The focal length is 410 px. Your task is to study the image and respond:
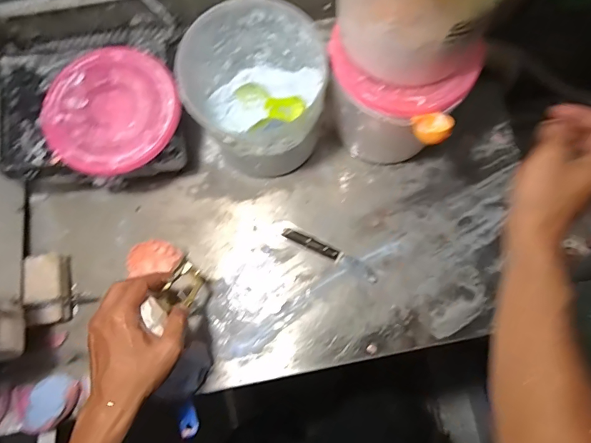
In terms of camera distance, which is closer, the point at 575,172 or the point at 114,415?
the point at 575,172

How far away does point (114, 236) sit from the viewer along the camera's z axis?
565 millimetres

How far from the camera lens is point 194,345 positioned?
0.510 m

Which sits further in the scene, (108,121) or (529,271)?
(108,121)

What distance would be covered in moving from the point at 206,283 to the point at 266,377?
146 millimetres

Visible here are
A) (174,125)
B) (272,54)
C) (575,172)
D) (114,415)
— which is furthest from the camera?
(272,54)

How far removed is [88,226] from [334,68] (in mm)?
386

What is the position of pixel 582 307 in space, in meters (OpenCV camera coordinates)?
(0.382, 0.115, 0.517)

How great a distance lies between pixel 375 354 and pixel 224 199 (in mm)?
290

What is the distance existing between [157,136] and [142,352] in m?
0.239

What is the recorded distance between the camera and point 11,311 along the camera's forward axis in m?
0.432

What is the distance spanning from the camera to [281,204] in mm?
569

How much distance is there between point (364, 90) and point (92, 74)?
12.79 inches

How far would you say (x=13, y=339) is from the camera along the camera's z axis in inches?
16.56

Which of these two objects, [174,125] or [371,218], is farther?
[371,218]

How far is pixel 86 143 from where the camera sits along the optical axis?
1.598 feet

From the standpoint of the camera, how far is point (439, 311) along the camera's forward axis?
52.2 cm

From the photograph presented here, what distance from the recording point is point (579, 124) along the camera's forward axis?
346 millimetres

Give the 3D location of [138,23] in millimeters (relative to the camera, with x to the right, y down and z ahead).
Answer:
(-207, -261, 564)

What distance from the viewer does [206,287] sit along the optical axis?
1.781 feet

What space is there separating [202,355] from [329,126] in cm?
35.2

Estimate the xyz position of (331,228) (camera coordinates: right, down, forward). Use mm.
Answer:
(50, 10, 559)

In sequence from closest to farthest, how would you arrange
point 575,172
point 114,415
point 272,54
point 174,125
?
point 575,172 < point 114,415 < point 174,125 < point 272,54
